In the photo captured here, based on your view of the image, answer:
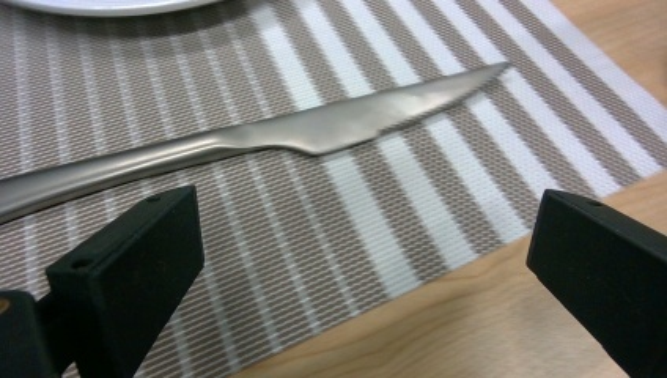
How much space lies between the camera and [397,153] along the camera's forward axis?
0.441ft

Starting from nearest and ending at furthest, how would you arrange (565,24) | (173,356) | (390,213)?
(173,356) → (390,213) → (565,24)

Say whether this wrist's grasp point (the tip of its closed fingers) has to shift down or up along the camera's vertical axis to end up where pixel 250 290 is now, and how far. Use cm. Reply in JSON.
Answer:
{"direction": "down", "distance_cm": 2.5}

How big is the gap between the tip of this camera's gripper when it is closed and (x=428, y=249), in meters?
0.027

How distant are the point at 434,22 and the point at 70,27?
174mm

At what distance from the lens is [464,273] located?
0.375ft

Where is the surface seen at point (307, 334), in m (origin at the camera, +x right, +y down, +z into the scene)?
(-0.008, 0.044, 0.104)

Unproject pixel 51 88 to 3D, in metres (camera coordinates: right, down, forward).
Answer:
(-0.118, -0.042, 0.142)

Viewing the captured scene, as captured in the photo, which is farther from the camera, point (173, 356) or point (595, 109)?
point (595, 109)

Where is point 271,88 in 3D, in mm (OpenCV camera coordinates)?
(-27, -43, 147)

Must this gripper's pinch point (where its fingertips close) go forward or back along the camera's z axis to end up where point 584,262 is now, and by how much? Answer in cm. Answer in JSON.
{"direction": "back", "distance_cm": 4.2}

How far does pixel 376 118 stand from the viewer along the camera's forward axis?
0.448 feet

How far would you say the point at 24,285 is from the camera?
107 millimetres

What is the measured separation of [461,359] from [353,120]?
9.1 centimetres

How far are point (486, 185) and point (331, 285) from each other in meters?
0.070

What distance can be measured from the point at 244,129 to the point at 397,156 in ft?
0.196

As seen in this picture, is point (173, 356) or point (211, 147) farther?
point (211, 147)

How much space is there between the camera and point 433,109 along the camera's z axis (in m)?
0.141

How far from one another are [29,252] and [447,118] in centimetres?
15.9

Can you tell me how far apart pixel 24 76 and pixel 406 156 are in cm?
16.4

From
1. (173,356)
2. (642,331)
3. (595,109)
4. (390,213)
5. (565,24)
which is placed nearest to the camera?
(642,331)

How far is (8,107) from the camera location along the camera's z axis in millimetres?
136

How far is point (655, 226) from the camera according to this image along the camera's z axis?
0.410 feet

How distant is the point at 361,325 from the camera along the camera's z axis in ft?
0.347

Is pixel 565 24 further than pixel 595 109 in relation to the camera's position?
Yes

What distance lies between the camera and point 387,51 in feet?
0.525

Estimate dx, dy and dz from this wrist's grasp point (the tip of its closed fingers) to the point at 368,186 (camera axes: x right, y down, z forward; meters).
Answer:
(0.004, -0.008, 0.014)
